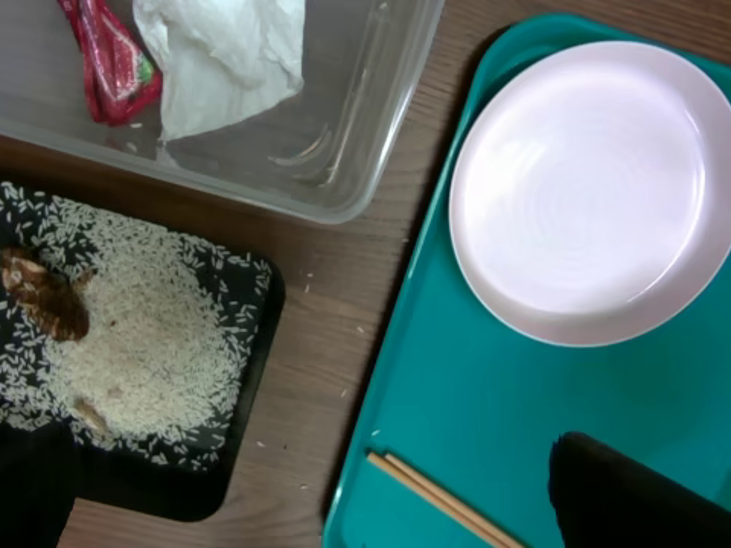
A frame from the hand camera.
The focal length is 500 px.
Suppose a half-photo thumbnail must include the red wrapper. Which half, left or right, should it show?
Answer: left
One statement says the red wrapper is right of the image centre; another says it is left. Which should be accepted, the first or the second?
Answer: the second
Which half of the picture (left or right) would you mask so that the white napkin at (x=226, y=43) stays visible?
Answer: right
